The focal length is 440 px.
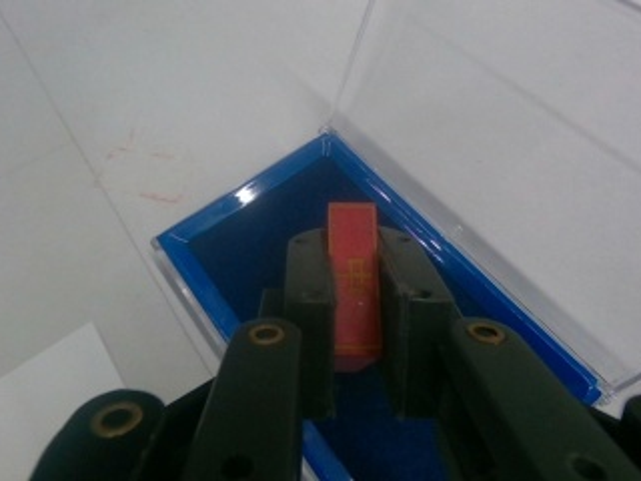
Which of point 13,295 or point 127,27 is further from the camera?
point 127,27

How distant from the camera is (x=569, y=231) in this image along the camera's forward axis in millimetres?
175

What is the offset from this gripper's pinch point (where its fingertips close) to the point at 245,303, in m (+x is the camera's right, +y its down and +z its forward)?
(-0.031, 0.015, 0.035)

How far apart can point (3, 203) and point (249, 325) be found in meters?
0.176

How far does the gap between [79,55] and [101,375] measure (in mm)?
180

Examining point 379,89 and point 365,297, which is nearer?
point 365,297

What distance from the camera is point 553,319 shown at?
15.9cm

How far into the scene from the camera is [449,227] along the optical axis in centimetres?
17.8

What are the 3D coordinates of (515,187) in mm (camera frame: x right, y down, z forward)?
(83, -23, 186)

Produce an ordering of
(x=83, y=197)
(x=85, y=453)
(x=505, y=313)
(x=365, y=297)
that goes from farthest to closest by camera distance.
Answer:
(x=83, y=197) > (x=505, y=313) > (x=365, y=297) > (x=85, y=453)

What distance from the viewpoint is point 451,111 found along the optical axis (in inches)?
8.16

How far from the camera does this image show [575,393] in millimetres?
130

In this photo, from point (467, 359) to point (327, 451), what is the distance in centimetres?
7.6

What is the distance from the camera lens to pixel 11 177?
0.642 feet

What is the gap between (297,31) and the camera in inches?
9.39

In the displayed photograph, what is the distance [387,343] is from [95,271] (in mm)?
136

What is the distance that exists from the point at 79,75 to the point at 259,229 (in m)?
0.150

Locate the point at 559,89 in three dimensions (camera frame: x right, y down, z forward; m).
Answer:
(0.116, -0.073, 0.213)

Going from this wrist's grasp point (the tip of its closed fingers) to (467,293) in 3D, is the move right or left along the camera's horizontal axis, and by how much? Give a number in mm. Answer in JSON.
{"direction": "right", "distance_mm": 43}

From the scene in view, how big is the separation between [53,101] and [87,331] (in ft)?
0.428

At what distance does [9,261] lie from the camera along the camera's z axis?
175 mm

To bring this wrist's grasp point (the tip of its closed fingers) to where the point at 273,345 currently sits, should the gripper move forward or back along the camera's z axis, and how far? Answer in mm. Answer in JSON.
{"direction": "back", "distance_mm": 44}

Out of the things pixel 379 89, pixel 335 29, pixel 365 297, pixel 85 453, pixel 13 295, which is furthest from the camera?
pixel 335 29

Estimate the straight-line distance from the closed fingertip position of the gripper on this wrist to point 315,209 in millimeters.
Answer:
56

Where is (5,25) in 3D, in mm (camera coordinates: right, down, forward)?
(-185, -127, 249)

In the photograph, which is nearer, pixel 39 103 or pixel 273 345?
pixel 273 345

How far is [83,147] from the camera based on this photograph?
0.203 metres
